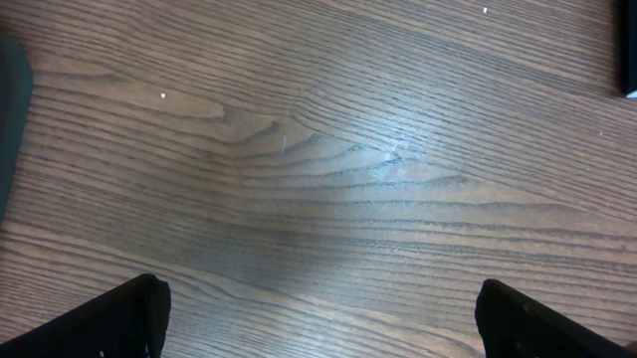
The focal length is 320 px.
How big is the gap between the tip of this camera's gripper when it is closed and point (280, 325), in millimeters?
173

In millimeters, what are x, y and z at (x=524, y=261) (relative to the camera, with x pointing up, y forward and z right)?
(-63, 250, 159)

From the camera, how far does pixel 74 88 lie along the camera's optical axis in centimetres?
22.6

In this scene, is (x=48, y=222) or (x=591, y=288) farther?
(x=591, y=288)

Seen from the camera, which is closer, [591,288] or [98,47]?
[98,47]

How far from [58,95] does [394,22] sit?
0.804 ft

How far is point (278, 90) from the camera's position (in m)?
0.232

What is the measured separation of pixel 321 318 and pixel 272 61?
195mm

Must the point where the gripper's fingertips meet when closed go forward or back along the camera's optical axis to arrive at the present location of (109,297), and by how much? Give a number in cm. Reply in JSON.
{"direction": "back", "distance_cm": 2.0}

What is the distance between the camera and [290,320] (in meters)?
0.247

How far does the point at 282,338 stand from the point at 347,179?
0.434ft

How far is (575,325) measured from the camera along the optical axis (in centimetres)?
6.6

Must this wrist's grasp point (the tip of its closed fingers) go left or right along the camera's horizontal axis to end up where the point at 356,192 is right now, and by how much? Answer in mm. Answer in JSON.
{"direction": "right", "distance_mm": 29}

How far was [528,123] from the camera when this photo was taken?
241mm

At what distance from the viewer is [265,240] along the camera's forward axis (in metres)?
0.241

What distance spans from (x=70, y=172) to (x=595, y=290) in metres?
0.410

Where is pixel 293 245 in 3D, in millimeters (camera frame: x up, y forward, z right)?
(-49, 242, -20)

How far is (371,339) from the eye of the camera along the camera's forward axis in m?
0.251

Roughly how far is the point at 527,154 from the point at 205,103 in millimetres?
242

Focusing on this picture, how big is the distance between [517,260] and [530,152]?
0.084 m

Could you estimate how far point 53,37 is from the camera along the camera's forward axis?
0.733 ft

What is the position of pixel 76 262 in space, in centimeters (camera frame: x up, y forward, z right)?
(-6.1, 23.6, -18.0)

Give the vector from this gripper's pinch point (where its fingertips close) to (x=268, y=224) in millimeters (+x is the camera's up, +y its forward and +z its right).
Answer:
(1, 144, -37)

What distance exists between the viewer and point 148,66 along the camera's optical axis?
0.746ft
